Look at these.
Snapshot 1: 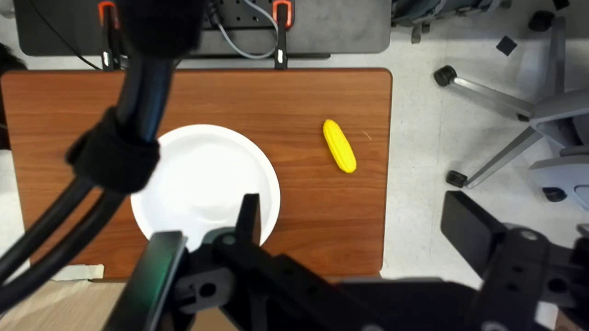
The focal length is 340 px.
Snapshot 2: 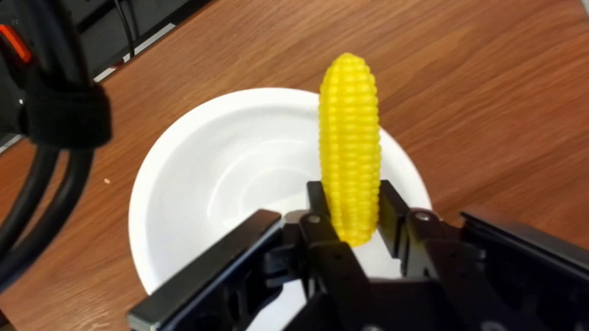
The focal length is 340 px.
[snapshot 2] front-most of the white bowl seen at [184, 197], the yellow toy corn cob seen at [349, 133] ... the yellow toy corn cob
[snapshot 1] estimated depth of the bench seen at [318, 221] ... 55.8 cm
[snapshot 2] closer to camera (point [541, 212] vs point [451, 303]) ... point [451, 303]
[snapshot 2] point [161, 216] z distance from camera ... 25.9 cm
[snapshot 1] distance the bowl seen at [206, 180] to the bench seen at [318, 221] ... 19.1 cm
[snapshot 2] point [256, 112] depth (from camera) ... 21.7 cm
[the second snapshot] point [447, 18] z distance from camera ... 25.8 cm
